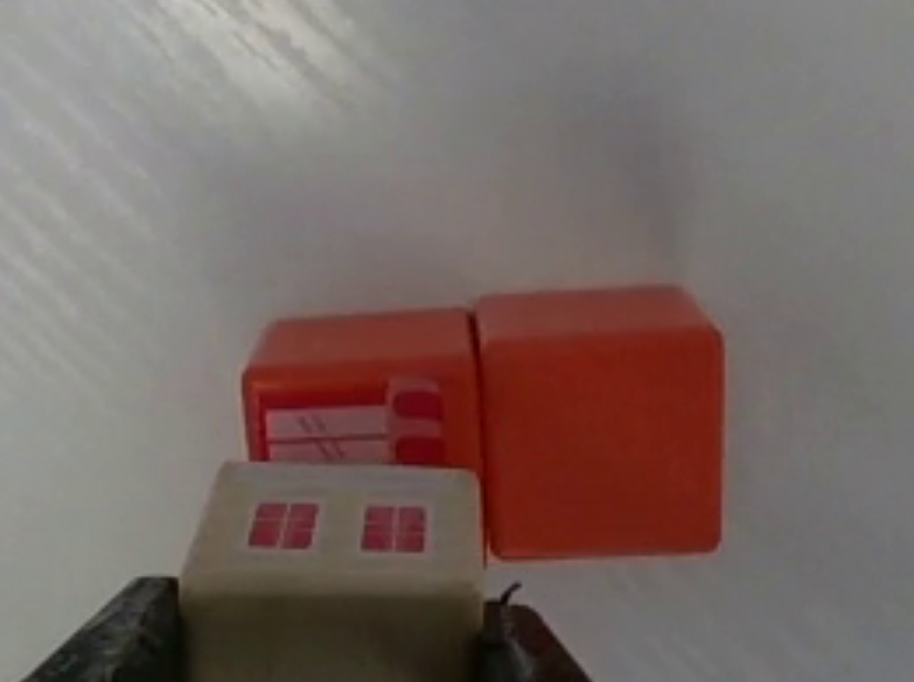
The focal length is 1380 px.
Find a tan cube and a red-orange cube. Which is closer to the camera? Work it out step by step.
Tan cube: at (330, 589), depth ≈ 13.5 cm
Red-orange cube: at (604, 379), depth ≈ 17.0 cm
Depths: 13.5 < 17.0
Closer to the camera: tan cube
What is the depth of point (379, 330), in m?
0.185
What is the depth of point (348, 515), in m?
0.149
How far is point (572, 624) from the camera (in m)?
0.212
